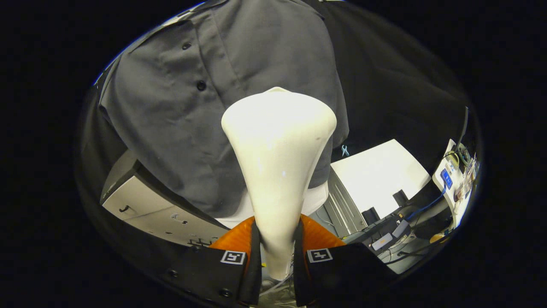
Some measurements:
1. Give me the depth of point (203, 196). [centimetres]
23.1 centimetres
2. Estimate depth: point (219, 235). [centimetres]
48.3 centimetres
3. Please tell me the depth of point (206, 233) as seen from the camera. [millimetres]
432 millimetres
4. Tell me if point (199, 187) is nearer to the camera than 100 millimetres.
no
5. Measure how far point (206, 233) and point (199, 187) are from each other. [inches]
15.8 inches
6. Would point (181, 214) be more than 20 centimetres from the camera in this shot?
yes
